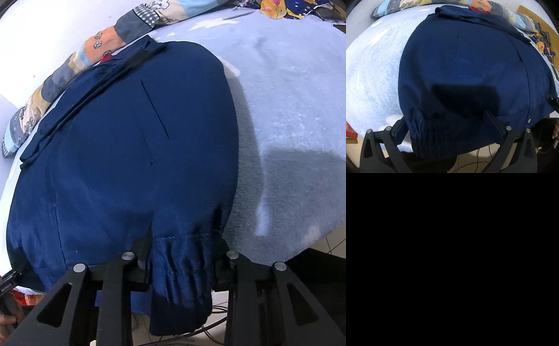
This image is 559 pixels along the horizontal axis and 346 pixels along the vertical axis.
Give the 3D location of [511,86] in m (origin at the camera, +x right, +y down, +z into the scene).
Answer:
(0.102, -0.002, 0.105)

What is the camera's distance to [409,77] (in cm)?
9.4

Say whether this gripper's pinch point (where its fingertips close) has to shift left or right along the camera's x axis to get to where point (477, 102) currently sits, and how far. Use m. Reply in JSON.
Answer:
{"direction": "right", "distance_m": 0.037}

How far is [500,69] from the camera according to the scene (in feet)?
0.378

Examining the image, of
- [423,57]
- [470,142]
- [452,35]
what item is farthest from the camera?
[452,35]

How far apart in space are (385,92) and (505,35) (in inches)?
12.24

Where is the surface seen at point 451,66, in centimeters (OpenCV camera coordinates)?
(0.4, -2.8, 10.6)

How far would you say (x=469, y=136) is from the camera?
8.3 cm

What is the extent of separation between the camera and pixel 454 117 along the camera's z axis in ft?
0.295

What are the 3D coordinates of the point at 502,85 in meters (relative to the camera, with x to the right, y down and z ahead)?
(0.083, -0.003, 0.106)

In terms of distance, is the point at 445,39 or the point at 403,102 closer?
the point at 403,102

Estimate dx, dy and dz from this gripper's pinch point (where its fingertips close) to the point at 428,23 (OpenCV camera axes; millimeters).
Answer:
(-47, -184, 14)

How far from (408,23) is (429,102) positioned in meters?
0.288

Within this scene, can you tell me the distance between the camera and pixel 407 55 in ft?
0.345

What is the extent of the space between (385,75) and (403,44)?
0.076 metres

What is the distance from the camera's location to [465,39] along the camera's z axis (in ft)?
0.425

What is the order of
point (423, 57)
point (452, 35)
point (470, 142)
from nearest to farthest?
point (470, 142)
point (423, 57)
point (452, 35)

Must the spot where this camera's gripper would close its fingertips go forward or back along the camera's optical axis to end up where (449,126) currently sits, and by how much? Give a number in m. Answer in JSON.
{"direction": "back", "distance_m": 0.045}

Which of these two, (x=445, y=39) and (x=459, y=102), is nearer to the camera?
(x=459, y=102)

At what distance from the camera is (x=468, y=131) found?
85 mm

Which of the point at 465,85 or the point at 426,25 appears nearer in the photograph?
the point at 465,85

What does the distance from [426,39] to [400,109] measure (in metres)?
0.115

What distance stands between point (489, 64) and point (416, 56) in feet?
0.370

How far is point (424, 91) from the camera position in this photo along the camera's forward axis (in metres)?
0.092

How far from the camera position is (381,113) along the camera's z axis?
0.079m

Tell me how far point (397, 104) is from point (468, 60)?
4.49 inches

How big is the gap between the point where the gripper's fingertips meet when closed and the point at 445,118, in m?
0.042
